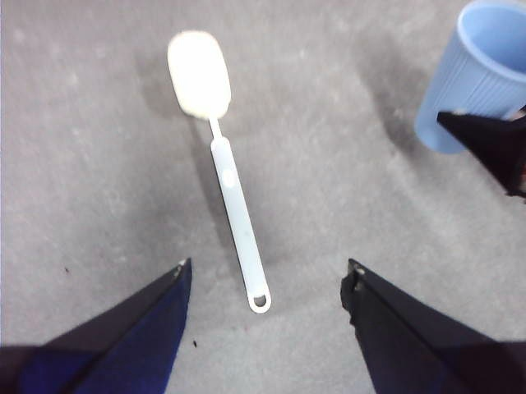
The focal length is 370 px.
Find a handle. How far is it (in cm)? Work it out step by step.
Position in the image: (258, 293)
Edge pixels: (218, 136), (262, 312)
Apparent span = √((262 - 218)² + (312 - 136)²) = 181 px
True span ≈ 17.2 cm
Distance = focal length · true span / apparent span = 370 · 17.2 / 181 = 35.2 cm
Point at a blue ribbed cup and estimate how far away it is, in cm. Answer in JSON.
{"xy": [479, 80], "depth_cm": 27.5}
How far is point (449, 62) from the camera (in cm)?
29.2
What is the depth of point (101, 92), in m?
0.390
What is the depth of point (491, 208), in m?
0.405
